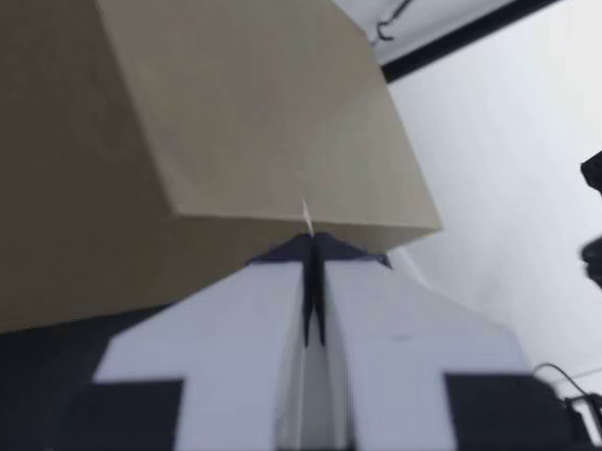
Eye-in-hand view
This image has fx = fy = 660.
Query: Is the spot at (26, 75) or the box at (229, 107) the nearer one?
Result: The spot at (26, 75)
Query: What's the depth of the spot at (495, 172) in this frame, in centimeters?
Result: 76.0cm
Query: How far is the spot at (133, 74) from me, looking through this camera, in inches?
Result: 7.5in
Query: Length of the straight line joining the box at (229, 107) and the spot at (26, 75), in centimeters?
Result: 7.0cm
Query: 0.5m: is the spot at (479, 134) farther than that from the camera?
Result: Yes
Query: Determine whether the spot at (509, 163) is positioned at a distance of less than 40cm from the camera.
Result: No
